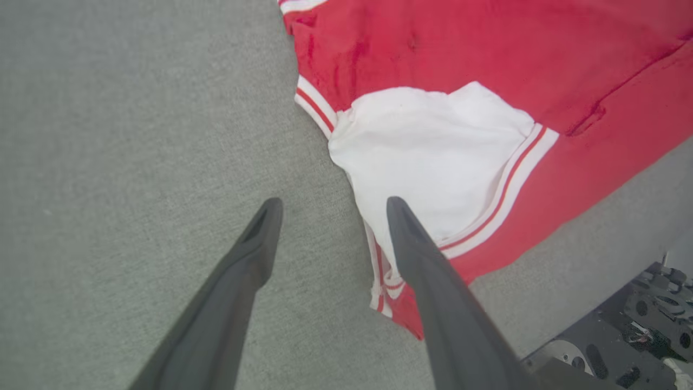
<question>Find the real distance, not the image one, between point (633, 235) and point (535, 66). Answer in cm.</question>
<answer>17.1 centimetres</answer>
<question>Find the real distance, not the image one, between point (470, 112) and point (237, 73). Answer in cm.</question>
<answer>17.0 centimetres</answer>
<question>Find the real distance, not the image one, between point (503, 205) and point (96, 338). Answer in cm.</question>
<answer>27.4 centimetres</answer>
